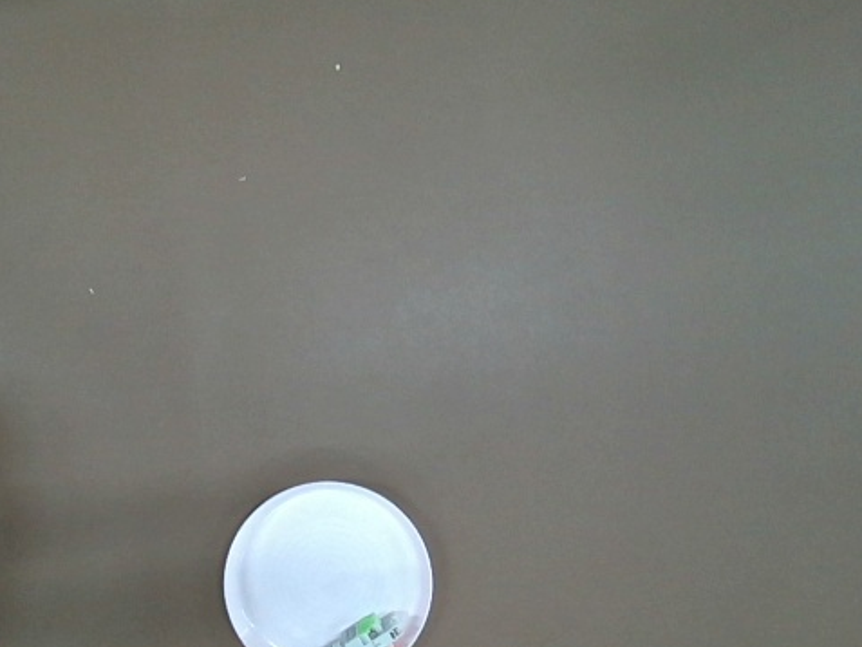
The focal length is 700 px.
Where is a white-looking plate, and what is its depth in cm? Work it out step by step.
Pixel: (327, 553)
Edge pixels: (224, 583), (431, 583)
Apparent size = 431 − 224 = 207 px
True size ≈ 18.4 cm
Distance from the camera = focal length × true size / apparent size = 700 × 18.4 / 207 = 62.2 cm
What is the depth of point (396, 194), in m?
0.62
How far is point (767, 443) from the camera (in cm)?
62.7
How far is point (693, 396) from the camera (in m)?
0.62
